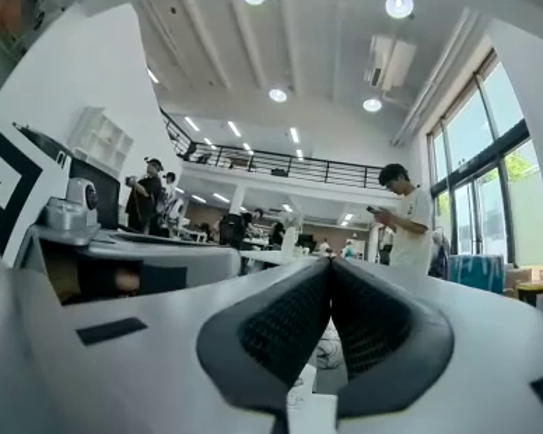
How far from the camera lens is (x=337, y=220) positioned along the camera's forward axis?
24.240ft

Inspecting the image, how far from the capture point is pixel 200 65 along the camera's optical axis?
602.7 cm

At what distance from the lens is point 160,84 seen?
24.471 feet

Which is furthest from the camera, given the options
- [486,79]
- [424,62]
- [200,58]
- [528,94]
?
[200,58]

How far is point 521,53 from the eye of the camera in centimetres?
84.6

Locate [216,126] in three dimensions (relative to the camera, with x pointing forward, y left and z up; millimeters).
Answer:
(7790, 2254, 3313)

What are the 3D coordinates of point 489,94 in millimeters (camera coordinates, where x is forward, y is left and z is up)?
(1886, -3581, 1876)

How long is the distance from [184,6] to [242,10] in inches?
64.63

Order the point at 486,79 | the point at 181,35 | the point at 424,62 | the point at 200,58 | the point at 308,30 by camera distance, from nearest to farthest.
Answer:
the point at 486,79 → the point at 424,62 → the point at 308,30 → the point at 181,35 → the point at 200,58

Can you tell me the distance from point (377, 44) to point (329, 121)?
3.090 metres

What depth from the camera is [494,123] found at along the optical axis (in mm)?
1869

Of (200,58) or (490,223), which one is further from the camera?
(200,58)

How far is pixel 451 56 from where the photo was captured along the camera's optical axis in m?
2.180

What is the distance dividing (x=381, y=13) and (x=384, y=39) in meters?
0.595

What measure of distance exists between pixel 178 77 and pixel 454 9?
28.258 feet

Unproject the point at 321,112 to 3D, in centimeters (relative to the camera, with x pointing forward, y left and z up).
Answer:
(608.7, -148.8, 332.3)

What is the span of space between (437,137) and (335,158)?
3.005 meters

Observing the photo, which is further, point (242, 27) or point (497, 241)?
point (242, 27)

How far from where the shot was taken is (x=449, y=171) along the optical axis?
3267mm

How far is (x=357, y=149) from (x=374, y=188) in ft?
4.429

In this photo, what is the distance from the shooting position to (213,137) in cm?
818.9

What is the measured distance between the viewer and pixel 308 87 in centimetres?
577.3
